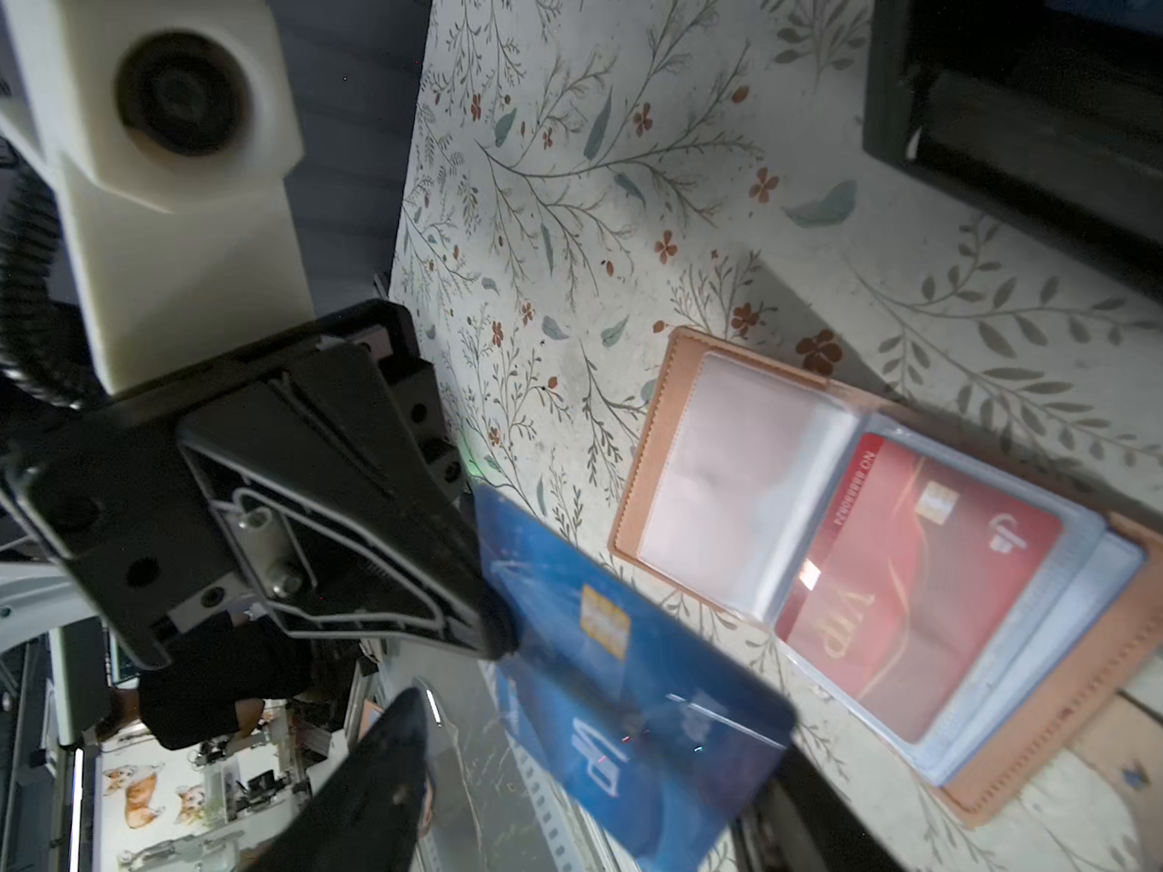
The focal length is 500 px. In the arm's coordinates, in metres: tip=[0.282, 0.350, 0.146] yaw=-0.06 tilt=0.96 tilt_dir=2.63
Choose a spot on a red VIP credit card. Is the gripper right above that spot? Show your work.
Red VIP credit card: at (925, 553)
Spot straight below the gripper: (869, 572)
Offset right in the image ≈ 0.015 m
Offset up in the image ≈ 0.010 m
Image right, in the arm's axes = (cos(yaw), sin(yaw)) = (cos(-0.06), sin(-0.06)) = (0.998, -0.060)
Image up, in the arm's axes = (-sin(yaw), cos(yaw)) = (0.060, 0.998)
Move = offset right * image right + offset up * image up = 0.015 * (0.998, -0.060) + 0.010 * (0.060, 0.998) = (0.016, 0.009) m
New position = tip + move = (0.282, 0.350) + (0.016, 0.009) = (0.298, 0.359) m
Distance to move = sqrt(0.016^2 + 0.009^2) = 0.018 m
Lined up (within 0.02 m)? 0.018 < 0.02, so yes
